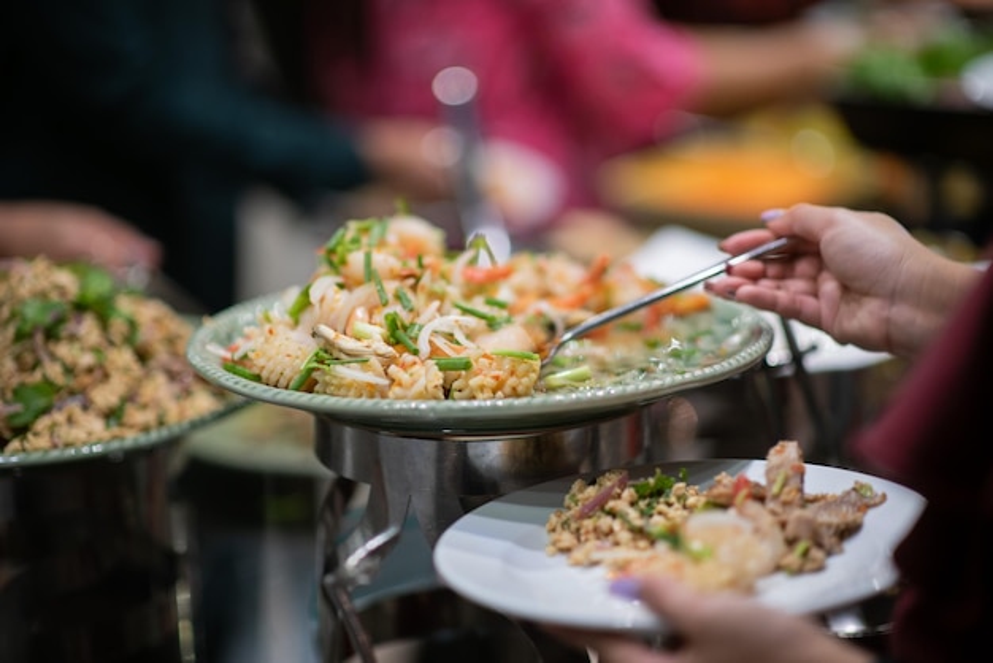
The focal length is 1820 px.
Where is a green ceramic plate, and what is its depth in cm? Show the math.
Location: (483, 413)
Edge pixels: (202, 375), (763, 356)
Size in the image = √((763 - 202)² + (375 - 356)²) = 561 px
True size ≈ 32.0 cm
Depth = focal length × true size / size in the image = 1820 × 32.0 / 561 = 103.8 cm
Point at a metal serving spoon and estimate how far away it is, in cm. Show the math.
Location: (662, 294)
Edge pixels: (541, 360), (789, 240)
Size in the image = √((789 - 541)² + (360 - 240)²) = 276 px
True size ≈ 17.4 cm
Depth = focal length × true size / size in the image = 1820 × 17.4 / 276 = 114.7 cm
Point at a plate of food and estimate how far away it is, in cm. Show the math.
Location: (468, 338)
Edge pixels: (197, 333), (768, 343)
Size in the image = √((768 - 197)² + (343 - 333)²) = 571 px
True size ≈ 34.9 cm
Depth = focal length × true size / size in the image = 1820 × 34.9 / 571 = 111.2 cm
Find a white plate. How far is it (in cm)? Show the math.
Location: (582, 594)
Edge pixels: (435, 565), (906, 532)
Size in the image = √((906 - 435)² + (565 - 532)²) = 472 px
True size ≈ 24.6 cm
Depth = focal length × true size / size in the image = 1820 × 24.6 / 472 = 94.9 cm
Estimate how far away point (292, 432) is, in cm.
147.0
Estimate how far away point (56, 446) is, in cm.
117.8
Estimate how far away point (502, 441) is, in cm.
106.0
